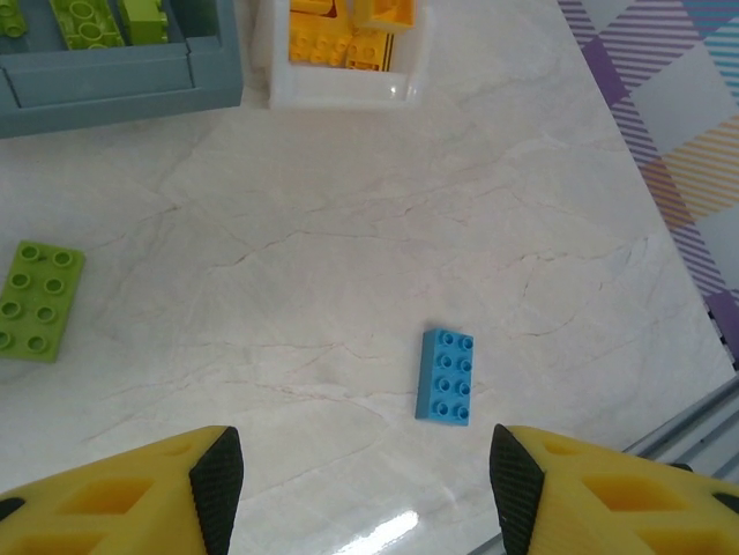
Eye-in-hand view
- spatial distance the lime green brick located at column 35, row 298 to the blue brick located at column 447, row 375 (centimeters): 25
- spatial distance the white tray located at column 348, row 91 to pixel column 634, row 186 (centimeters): 34
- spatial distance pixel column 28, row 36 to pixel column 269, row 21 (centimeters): 15
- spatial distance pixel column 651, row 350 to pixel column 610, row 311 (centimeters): 6
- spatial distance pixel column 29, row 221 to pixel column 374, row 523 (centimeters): 28
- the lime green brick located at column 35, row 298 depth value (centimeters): 24
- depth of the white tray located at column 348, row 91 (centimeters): 33
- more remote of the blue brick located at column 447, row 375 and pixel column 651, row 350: pixel column 651, row 350
